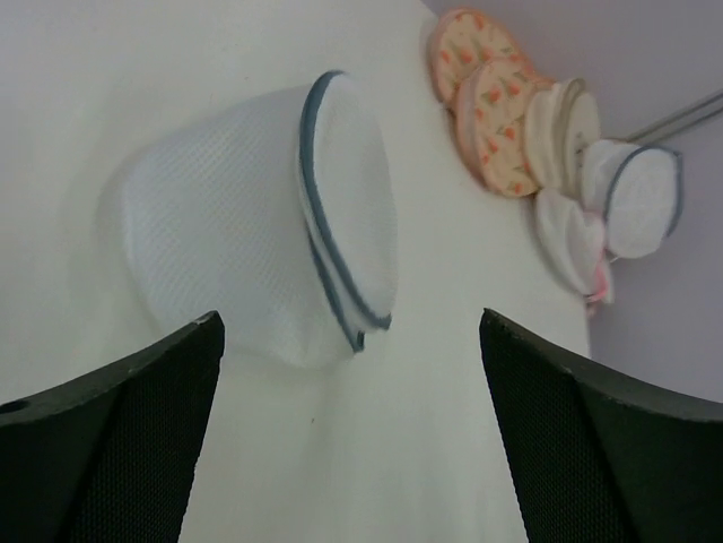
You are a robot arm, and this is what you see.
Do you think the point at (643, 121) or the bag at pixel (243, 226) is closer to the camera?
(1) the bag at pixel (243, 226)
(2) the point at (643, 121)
(1) the bag at pixel (243, 226)
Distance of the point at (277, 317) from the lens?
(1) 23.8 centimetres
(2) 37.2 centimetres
(1) 23.8 centimetres
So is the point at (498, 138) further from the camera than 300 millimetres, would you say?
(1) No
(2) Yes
(2) Yes
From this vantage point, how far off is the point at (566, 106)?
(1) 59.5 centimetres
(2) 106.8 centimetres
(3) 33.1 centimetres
(1) 59.5 centimetres
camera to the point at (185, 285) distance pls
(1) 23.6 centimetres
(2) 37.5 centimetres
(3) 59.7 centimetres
(1) 23.6 centimetres
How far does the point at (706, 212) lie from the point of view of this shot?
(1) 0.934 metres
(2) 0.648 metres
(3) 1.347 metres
(2) 0.648 metres
